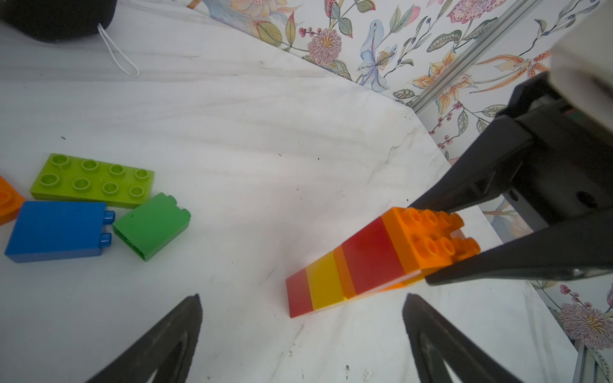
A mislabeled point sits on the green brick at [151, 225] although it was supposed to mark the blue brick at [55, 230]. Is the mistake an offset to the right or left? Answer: Right
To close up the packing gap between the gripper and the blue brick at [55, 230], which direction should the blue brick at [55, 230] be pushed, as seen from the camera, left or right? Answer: Right
